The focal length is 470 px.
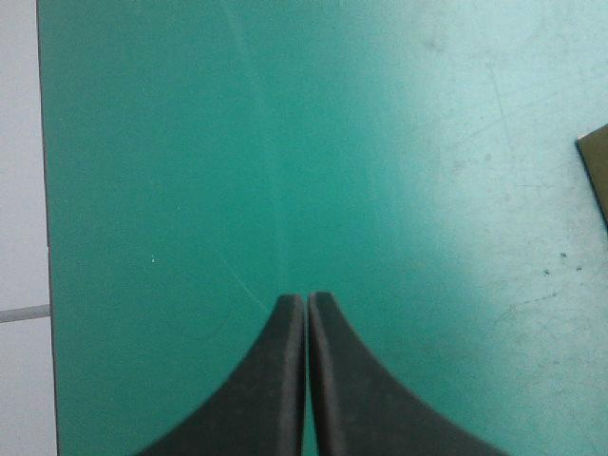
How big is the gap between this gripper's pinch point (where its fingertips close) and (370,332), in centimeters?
18.9

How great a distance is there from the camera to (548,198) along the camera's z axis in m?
0.274

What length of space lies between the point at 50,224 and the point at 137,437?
17.9 cm

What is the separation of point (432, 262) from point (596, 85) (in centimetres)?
13.7

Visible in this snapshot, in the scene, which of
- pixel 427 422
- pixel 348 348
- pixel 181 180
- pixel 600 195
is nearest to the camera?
pixel 427 422

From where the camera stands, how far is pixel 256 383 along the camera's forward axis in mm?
77

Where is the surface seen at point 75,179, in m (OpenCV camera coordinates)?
(-0.182, -0.021, 0.383)

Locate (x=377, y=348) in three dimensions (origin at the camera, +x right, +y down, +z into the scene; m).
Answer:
(0.048, 0.090, 0.295)

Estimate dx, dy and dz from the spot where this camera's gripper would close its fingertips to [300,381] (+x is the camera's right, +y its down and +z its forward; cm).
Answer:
(-0.2, 0.5, -2.4)

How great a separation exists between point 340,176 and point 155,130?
6.02 inches

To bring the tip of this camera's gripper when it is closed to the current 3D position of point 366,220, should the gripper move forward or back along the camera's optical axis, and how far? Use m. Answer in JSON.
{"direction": "forward", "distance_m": 0.186}

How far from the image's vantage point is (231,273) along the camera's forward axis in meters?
0.331

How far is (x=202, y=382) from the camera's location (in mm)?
328

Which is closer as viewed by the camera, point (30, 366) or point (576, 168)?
point (576, 168)

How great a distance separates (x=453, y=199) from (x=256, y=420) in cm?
24.7

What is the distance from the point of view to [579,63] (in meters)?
0.276

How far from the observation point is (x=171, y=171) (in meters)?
0.356

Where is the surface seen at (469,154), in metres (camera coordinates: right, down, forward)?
(0.104, -0.031, 0.290)

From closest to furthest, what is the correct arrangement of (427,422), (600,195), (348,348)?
1. (427,422)
2. (348,348)
3. (600,195)

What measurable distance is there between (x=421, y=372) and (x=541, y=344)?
2.73 inches

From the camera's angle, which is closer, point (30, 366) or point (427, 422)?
point (427, 422)

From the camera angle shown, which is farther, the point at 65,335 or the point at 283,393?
the point at 65,335

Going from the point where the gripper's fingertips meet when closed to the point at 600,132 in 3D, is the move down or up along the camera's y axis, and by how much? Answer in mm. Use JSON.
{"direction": "up", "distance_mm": 69}

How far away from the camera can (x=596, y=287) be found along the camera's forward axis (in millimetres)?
262

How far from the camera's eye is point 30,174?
399mm

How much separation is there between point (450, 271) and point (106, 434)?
27.2 cm

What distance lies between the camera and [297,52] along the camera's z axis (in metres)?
0.334
